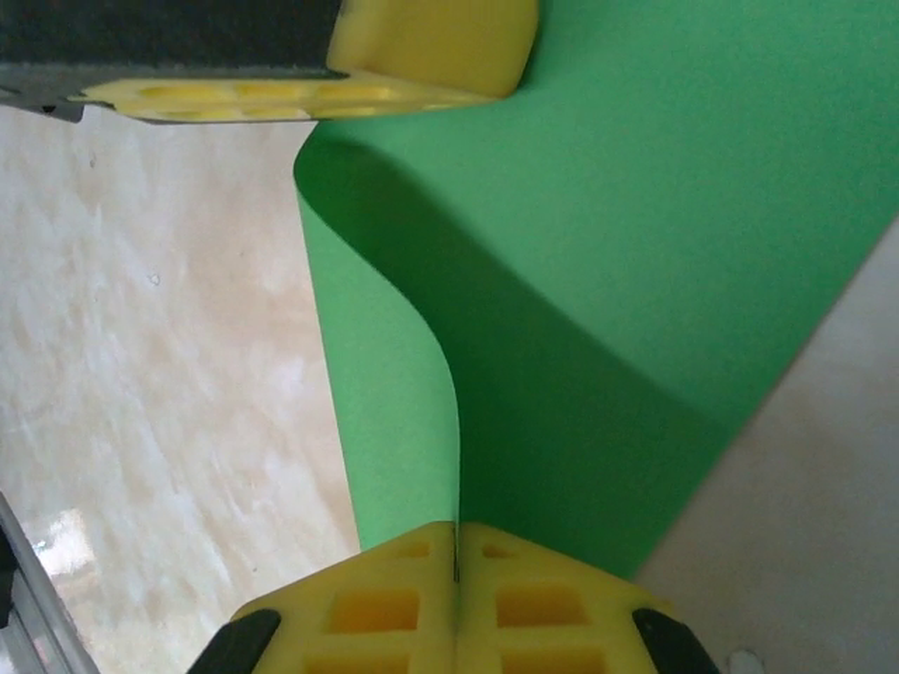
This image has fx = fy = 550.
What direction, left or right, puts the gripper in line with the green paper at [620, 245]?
right
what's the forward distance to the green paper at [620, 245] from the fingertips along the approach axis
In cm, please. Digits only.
1.4
